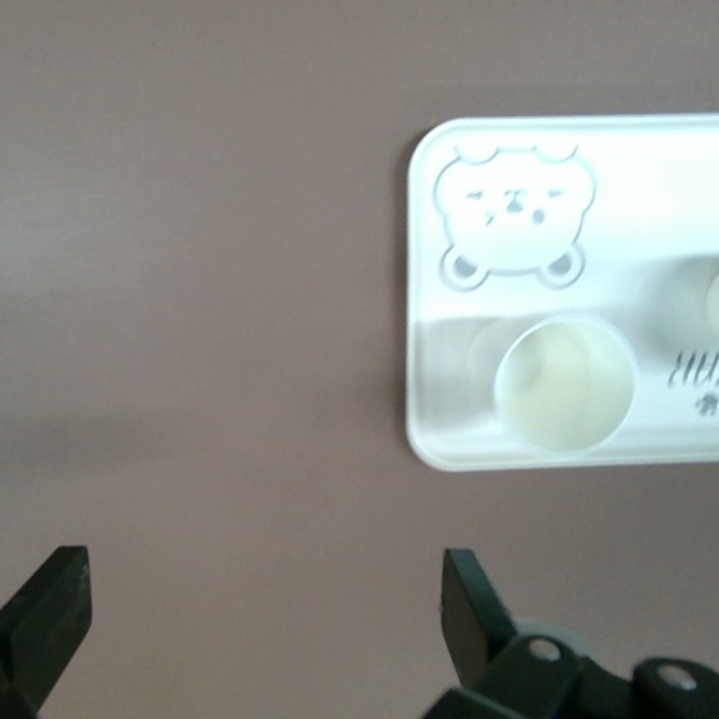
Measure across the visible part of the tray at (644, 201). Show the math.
Real span ≈ 22.7 cm
Edge pixels: (596, 116), (603, 464)
Span in pixels = √((603 - 596)² + (464 - 116)²) = 348 px
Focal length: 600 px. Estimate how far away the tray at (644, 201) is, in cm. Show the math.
Depth = focal length × real span / span in pixels = 600 × 22.7 / 348 = 39.1 cm
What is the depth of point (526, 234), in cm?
38.1
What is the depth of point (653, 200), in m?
0.38
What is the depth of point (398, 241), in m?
0.38
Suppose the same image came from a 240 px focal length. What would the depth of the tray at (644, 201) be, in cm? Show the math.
Depth = focal length × real span / span in pixels = 240 × 22.7 / 348 = 15.7 cm
